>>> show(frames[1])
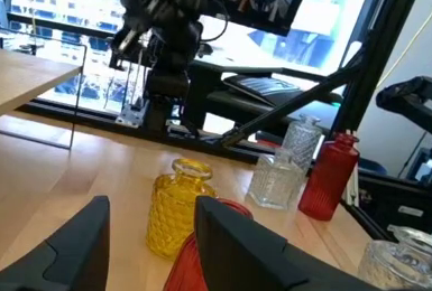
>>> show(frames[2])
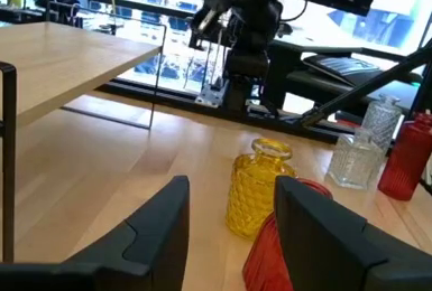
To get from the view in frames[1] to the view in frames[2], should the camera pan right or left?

Left.

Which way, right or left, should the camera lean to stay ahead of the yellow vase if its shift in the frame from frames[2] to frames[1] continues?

Left.

